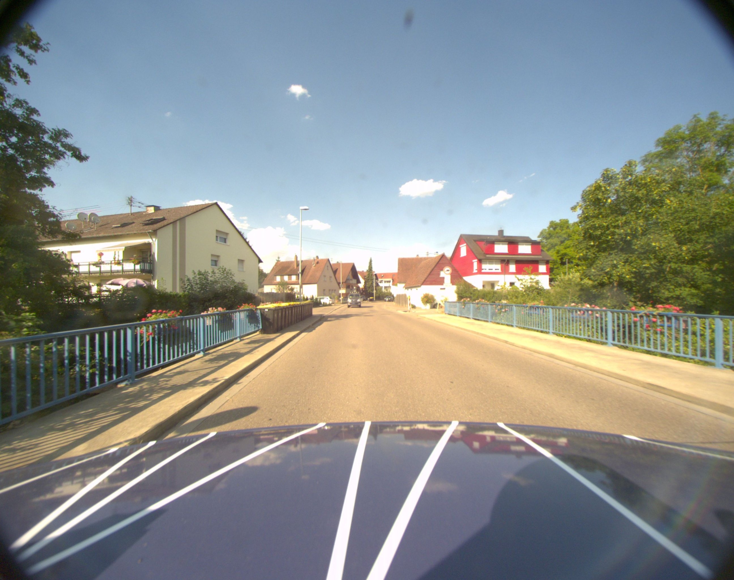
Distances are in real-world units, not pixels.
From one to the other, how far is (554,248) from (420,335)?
50.8 meters

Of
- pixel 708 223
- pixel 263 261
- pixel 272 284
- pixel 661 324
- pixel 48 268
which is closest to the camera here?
pixel 661 324

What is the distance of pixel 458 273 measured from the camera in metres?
33.9

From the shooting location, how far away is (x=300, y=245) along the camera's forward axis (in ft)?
62.7

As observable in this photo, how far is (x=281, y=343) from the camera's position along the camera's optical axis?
28.7ft

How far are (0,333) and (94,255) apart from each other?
28506 millimetres

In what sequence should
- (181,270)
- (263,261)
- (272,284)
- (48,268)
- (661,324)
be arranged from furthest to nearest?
(272,284)
(263,261)
(181,270)
(48,268)
(661,324)

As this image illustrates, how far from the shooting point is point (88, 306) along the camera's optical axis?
14665 mm

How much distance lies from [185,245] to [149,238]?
8.64 feet

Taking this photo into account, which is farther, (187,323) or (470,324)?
(470,324)

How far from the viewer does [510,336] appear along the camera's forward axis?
386 inches

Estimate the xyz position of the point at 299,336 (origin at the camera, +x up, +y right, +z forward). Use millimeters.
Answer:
(-1787, -2807, 10495)

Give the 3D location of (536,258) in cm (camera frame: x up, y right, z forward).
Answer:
(468, 2289, 3506)

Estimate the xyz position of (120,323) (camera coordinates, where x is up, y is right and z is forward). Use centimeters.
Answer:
(-149, -1217, 1266)

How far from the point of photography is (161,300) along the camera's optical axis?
14.9 metres

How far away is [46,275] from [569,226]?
65.6 metres

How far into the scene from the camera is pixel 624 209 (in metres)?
12.2

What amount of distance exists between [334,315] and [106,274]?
61.5ft

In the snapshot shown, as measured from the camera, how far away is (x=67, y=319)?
1408 cm

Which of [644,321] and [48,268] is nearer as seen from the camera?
[644,321]

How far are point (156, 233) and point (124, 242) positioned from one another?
3632 millimetres

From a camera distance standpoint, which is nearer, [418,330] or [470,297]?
[418,330]

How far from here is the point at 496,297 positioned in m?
17.8
